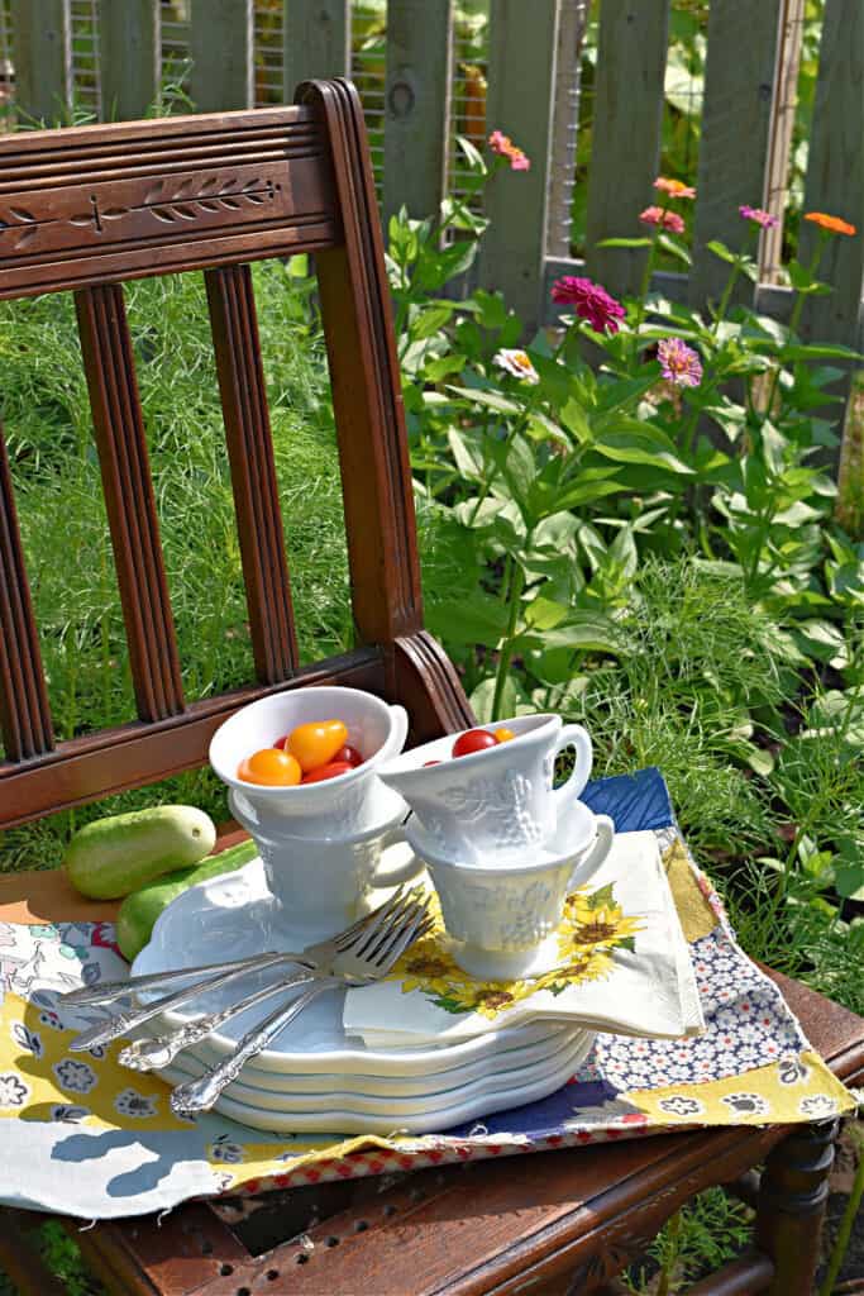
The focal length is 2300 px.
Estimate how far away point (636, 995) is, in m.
1.061
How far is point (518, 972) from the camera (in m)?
1.081
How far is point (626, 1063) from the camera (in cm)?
110.1
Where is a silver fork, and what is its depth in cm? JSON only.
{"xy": [234, 965], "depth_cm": 108.2}
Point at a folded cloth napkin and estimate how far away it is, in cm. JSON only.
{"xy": [582, 980], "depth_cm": 106.9}
